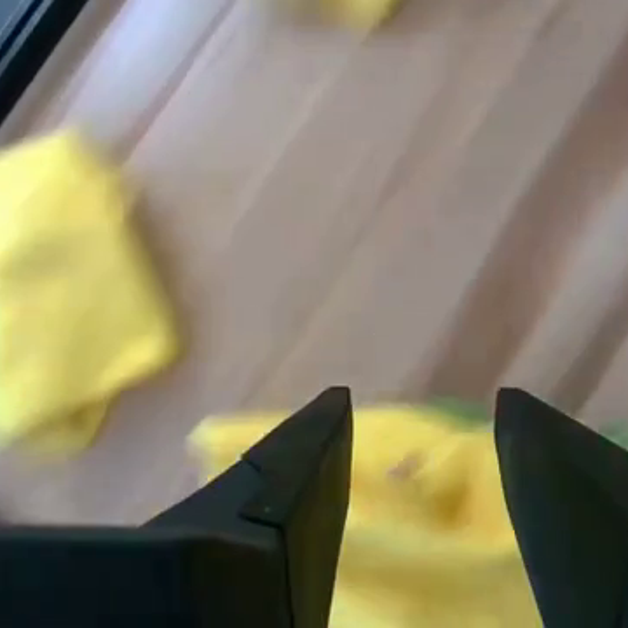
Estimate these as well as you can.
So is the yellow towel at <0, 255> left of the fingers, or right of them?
Horizontally, the yellow towel at <0, 255> is offset from the gripper to the left.

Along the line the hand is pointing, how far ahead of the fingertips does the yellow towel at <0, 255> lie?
The fingertips would come level with the yellow towel at <0, 255> after a forward move of 20.3 centimeters.

